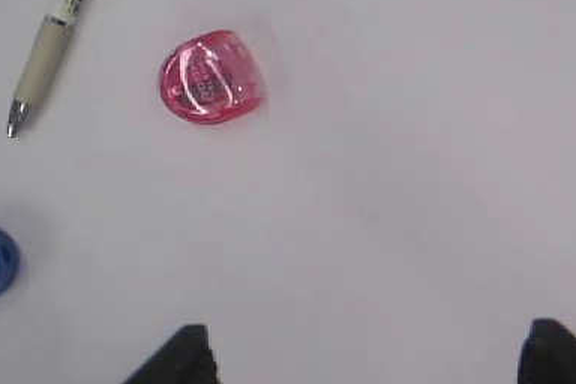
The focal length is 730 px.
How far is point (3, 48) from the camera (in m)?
0.329
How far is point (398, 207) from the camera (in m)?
0.334
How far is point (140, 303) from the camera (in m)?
0.332
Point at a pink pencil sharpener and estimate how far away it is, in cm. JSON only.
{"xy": [212, 83], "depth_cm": 31.6}
